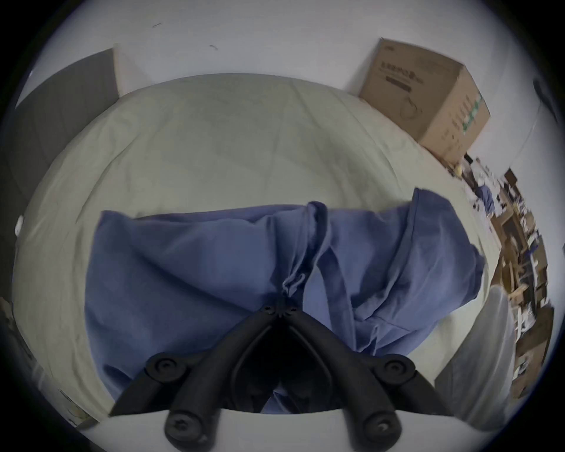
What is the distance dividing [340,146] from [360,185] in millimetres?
98

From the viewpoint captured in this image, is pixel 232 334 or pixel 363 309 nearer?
pixel 232 334

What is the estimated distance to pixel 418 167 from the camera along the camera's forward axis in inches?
12.74

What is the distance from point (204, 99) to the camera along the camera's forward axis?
0.30 m

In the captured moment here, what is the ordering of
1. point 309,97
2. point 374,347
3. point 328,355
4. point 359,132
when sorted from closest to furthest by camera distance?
point 328,355 → point 374,347 → point 359,132 → point 309,97

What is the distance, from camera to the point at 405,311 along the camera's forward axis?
0.12 meters

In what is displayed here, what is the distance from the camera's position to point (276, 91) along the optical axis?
1.343 ft

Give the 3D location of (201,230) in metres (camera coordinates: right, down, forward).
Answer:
(-0.065, 0.003, 0.125)

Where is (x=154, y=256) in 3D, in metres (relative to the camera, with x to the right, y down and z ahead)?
(-0.103, 0.024, 0.107)

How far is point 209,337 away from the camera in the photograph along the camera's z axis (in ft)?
0.30

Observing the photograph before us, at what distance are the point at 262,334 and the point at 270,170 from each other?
169 mm

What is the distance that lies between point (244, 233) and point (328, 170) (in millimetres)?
147

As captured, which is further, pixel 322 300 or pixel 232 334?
pixel 322 300

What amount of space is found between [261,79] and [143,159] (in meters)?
0.64

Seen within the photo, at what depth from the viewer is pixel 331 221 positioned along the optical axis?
15.5 centimetres

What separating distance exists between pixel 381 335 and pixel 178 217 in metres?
0.21

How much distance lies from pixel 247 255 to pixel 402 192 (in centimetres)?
26.3

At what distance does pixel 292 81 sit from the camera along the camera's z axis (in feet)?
1.90

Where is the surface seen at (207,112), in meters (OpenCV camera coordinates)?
(-0.150, -0.229, 0.261)

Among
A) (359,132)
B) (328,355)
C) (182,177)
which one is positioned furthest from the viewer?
(359,132)

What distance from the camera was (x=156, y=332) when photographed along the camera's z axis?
8.3 cm

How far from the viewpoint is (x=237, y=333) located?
66mm

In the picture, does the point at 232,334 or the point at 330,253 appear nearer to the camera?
the point at 232,334
